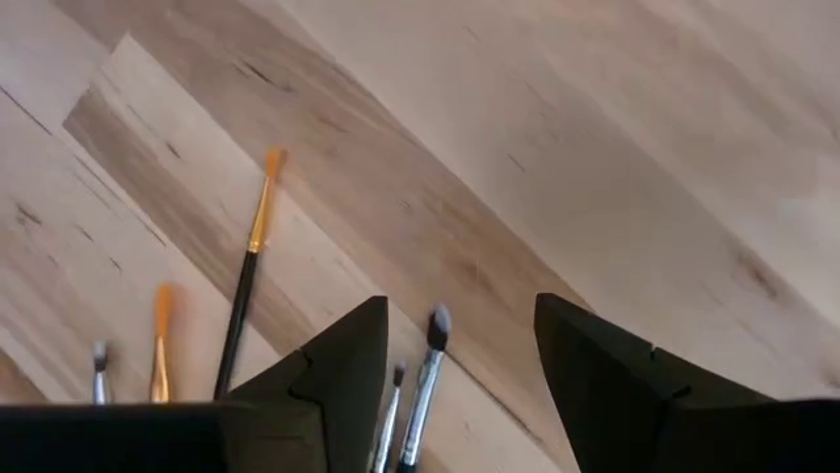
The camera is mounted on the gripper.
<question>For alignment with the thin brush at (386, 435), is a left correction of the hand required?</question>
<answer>Yep.</answer>
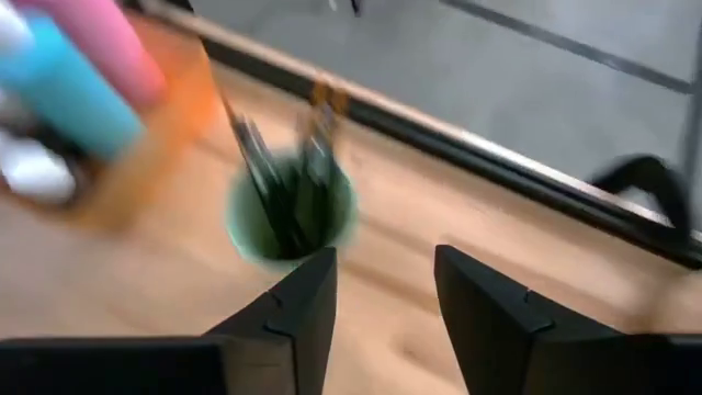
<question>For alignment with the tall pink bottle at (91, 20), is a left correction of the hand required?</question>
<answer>Yep.</answer>
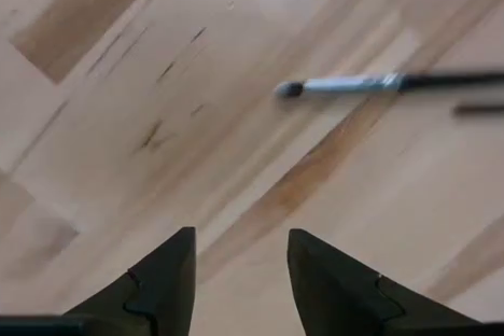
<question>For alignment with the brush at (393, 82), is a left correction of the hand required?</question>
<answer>Nope.</answer>
